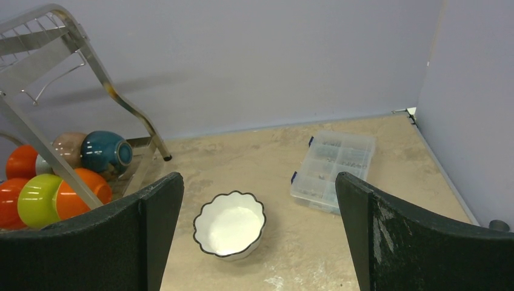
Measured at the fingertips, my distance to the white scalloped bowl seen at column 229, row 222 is 41.0cm.
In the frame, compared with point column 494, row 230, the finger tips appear higher.
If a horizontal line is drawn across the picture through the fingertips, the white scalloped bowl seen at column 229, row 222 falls below it.
